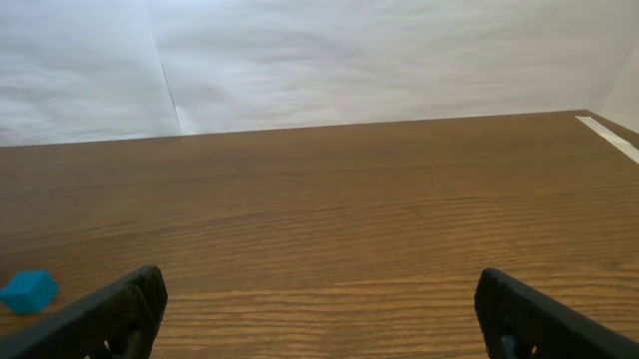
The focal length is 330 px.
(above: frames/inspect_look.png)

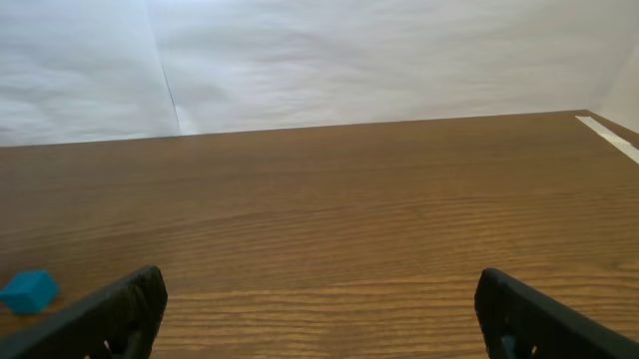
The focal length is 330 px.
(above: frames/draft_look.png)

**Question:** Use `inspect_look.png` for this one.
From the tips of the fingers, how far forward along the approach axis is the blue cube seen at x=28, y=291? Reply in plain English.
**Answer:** The approach-axis offset between the TCP and the blue cube seen at x=28, y=291 is 132 mm.

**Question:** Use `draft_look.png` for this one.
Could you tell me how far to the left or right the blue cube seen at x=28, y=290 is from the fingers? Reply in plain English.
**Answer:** Lining my fingers up with the blue cube seen at x=28, y=290 takes a sideways move of 262 mm to the left.

